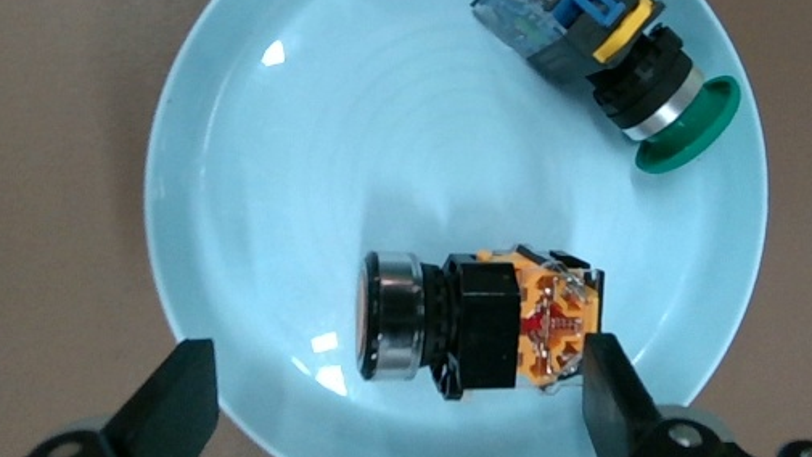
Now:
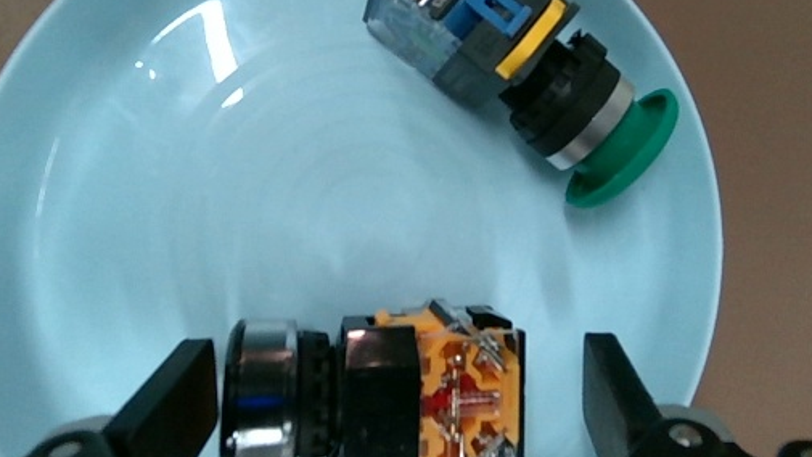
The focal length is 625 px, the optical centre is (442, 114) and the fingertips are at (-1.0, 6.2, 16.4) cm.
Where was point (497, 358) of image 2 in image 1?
[580, 291]
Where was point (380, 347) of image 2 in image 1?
[487, 279]
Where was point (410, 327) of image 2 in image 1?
[509, 264]
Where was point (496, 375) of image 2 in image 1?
[578, 306]
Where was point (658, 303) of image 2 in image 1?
[708, 257]
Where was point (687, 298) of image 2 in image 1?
[732, 254]
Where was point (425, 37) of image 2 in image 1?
[531, 24]
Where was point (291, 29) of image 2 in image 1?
[408, 10]
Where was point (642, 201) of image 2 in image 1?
[698, 170]
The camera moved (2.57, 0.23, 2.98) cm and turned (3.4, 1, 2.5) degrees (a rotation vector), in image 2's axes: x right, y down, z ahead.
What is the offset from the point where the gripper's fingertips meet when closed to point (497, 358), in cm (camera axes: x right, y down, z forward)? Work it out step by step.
Match in image 1: (580, 291)
Lens distortion: small
With the camera's turn undone = (580, 291) rotated by (-3.4, -1, -2.5) degrees = (580, 325)
Disparity in x = 580 − 497 = 83 px
Pixels from centre = 580 − 442 = 138 px
Depth = (focal length × move right − pixels from centre × move ahead) ÷ disparity = (625 × 2.57 − 138 × 2.98) ÷ 83 = (1606.25 − 411.24) ÷ 83 = 1195.01 ÷ 83 = 14.4 cm
Right of the camera = (x − centre x) × depth ÷ focal length = (497 − 442) × 14.4 ÷ 625 = 1.3 cm
Down from the camera = (y − centre y) × depth ÷ focal length = (358 − 114) × 14.4 ÷ 625 = 5.6 cm
Offset = (right, down, depth) − fingertips = (1.3, 5.6, 14.4) − (-1.0, 6.2, 16.4) = (2.3, -0.6, -2.0) cm
Between the fingers? maybe
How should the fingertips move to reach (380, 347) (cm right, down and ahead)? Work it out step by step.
Match in image 1: (487, 279)
Lens distortion: small
With the camera's turn undone = (487, 279) rotated by (-3.4, -1, -2.5) degrees = (485, 317)
Disparity in x = 485 − 380 = 105 px
Pixels from centre = 485 − 442 = 43 px
Depth = (focal length × move right − pixels from centre × move ahead) ÷ disparity = (625 × 2.57 − 43 × 2.98) ÷ 105 = (1606.25 − 128.14) ÷ 105 = 1478.11 ÷ 105 = 14.1 cm
Right of the camera = (x − centre x) × depth ÷ focal length = (380 − 442) × 14.1 ÷ 625 = -1.4 cm
Down from the camera = (y − centre y) × depth ÷ focal length = (347 − 114) × 14.1 ÷ 625 = 5.3 cm
Offset = (right, down, depth) − fingertips = (-1.4, 5.3, 14.1) − (-1.0, 6.2, 16.4) = (-0.4, -0.9, -2.3) cm
Between the fingers? maybe
